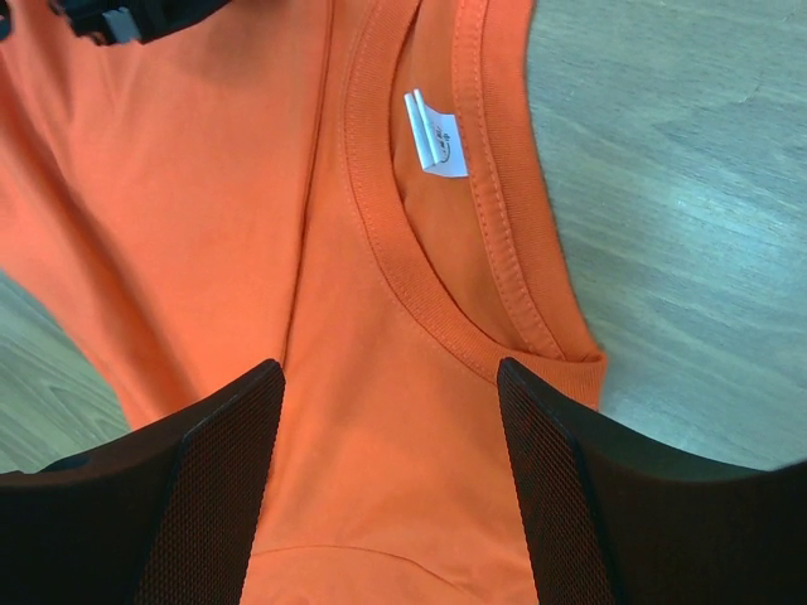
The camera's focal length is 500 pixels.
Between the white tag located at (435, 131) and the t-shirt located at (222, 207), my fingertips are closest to the white tag.
